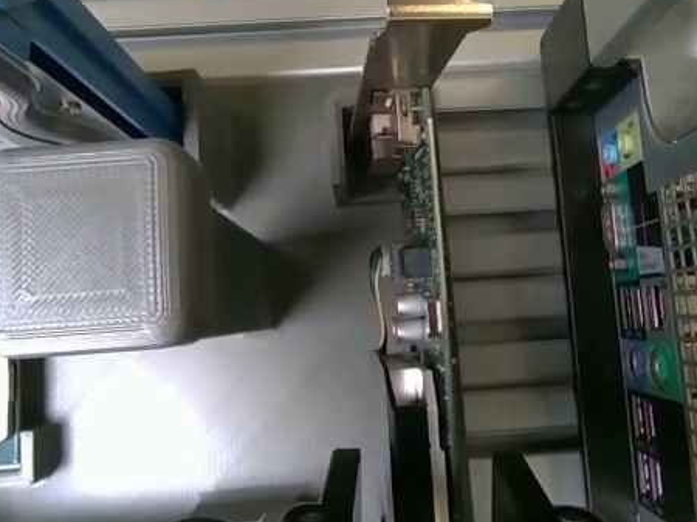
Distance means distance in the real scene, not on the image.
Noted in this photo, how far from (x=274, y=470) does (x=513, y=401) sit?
0.290 feet

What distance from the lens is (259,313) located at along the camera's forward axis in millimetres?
195

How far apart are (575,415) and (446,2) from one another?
0.547ft

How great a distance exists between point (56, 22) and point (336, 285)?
0.130m

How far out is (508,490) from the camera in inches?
4.70

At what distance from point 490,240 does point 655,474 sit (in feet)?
0.308

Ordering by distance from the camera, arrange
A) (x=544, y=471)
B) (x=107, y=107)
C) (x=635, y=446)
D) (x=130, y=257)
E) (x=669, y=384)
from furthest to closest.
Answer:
(x=544, y=471) → (x=635, y=446) → (x=669, y=384) → (x=107, y=107) → (x=130, y=257)

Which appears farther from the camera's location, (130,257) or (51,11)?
(51,11)

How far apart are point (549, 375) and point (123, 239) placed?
179 millimetres

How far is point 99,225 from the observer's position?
0.268 feet

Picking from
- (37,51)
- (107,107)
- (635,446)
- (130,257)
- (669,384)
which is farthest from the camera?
(635,446)

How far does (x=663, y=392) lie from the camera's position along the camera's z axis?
17.3cm

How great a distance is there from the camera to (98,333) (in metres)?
0.082

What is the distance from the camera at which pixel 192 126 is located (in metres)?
0.190

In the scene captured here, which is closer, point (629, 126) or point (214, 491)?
point (629, 126)

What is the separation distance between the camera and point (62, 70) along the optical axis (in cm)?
12.5

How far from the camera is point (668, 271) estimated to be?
0.543 ft

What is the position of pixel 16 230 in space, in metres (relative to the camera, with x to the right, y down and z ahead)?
(-0.044, -0.004, 0.083)

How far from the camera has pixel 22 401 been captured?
0.215 metres

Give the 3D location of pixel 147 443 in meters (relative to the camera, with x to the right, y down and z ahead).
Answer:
(-0.070, 0.064, 0.221)

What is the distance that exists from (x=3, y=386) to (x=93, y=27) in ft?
0.438

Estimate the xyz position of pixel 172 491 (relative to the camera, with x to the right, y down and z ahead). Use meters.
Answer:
(-0.061, 0.081, 0.219)
